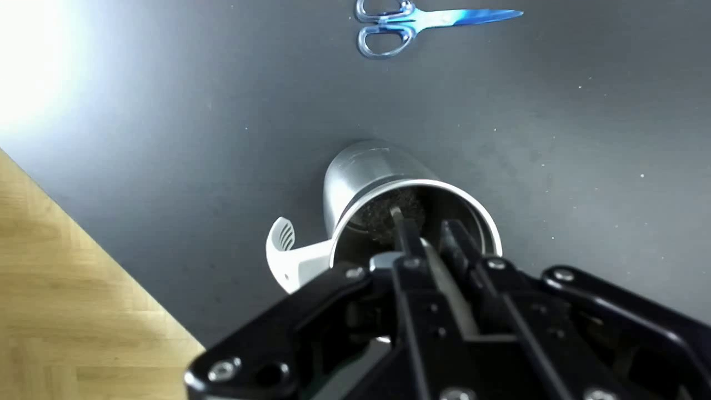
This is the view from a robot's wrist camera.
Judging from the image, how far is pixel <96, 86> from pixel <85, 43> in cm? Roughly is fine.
4
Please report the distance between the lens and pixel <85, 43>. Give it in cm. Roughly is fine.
38
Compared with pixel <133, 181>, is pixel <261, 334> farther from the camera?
no
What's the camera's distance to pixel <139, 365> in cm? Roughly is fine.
126
